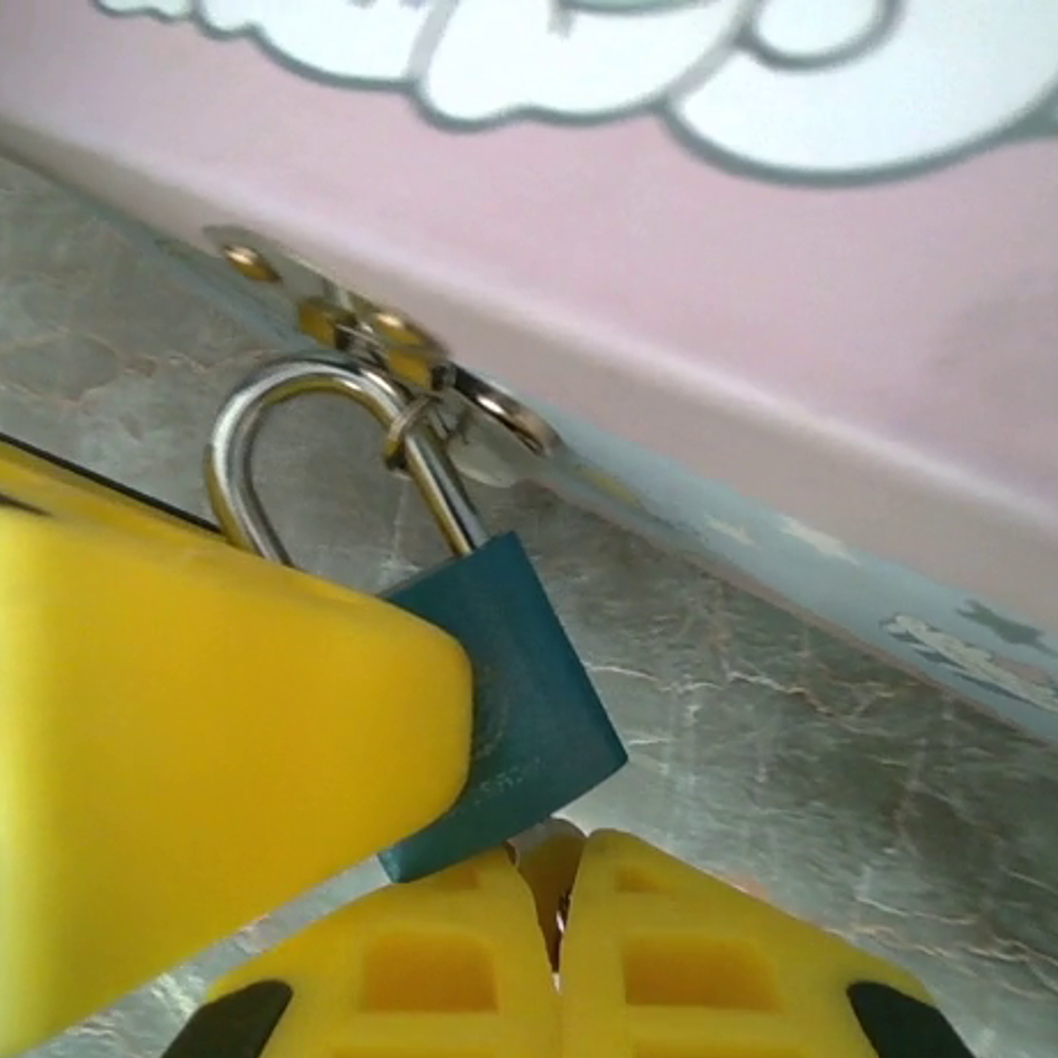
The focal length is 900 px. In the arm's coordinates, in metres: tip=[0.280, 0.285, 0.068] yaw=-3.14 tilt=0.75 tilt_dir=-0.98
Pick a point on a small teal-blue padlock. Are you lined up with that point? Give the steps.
Small teal-blue padlock: pixel (518, 702)
Where the gripper would land, going straight down: (718, 819)
Offset right in the image ≈ 0.002 m
Offset up in the image ≈ 0.018 m
Image right, in the arm's axes = (cos(yaw), sin(yaw)) = (cos(-3.14), sin(-3.14)) = (-1.000, -0.002)
Image up, in the arm's axes = (-sin(yaw), cos(yaw)) = (0.002, -1.000)
Move = offset right × image right + offset up × image up = 0.002 × (-1.000, -0.002) + 0.018 × (0.002, -1.000) = (-0.002, -0.018) m
Goal = tip + move = (0.280, 0.285) + (-0.002, -0.018) = (0.278, 0.267) m
Length of the move = √((-0.002)² + (-0.018)²) = 0.018 m
Lined up (within 0.02 m)? 0.018 < 0.02, so yes
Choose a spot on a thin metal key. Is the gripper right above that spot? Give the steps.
Thin metal key: pixel (553, 859)
Where the gripper would land, going straight down: (718, 819)
Offset right in the image ≈ 0.003 m
Offset up in the image ≈ 0.004 m
Image right, in the arm's axes = (cos(yaw), sin(yaw)) = (cos(-3.14), sin(-3.14)) = (-1.000, -0.002)
Image up, in the arm's axes = (-sin(yaw), cos(yaw)) = (0.002, -1.000)
Move = offset right × image right + offset up × image up = 0.003 × (-1.000, -0.002) + 0.004 × (0.002, -1.000) = (-0.003, -0.004) m
Goal = tip + move = (0.280, 0.285) + (-0.003, -0.004) = (0.277, 0.281) m
Length of the move = √((-0.003)² + (-0.004)²) = 0.005 m
Lined up (within 0.02 m)? 0.005 < 0.02, so yes
